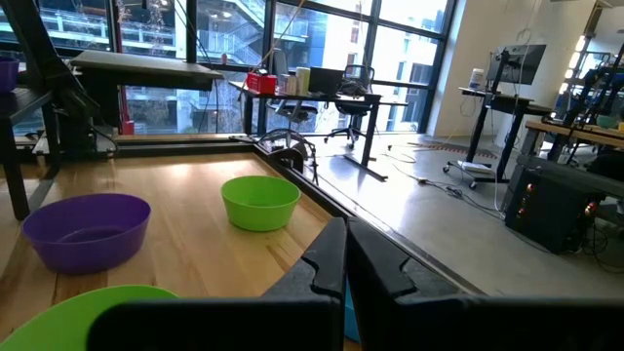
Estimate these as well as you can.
> distance pixel [441, 262] and pixel [372, 119]
Give it in metres. A rough figure will do. Return JSON.
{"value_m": 1.8}
> How far are pixel [170, 143] and pixel [191, 201] from each other? Give it in metres. A rough figure will do. Return JSON.
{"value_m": 0.3}
> Compute the norm of the vector from pixel [63, 150] to pixel [359, 97]. Give it in metres. A rough figure will do. Return JSON.
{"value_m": 2.8}
> How far into the scene is pixel [441, 262], counting from the camera? Give it in metres. A rough figure will do. Return JSON.
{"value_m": 2.0}
> Which is more close to camera, pixel [191, 201] or pixel [529, 77]? Return JSON.
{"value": "pixel [191, 201]"}
> Where along the depth axis is pixel [359, 97], counting from the camera? Give it in metres. A rough figure will do. Return JSON.
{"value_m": 3.1}
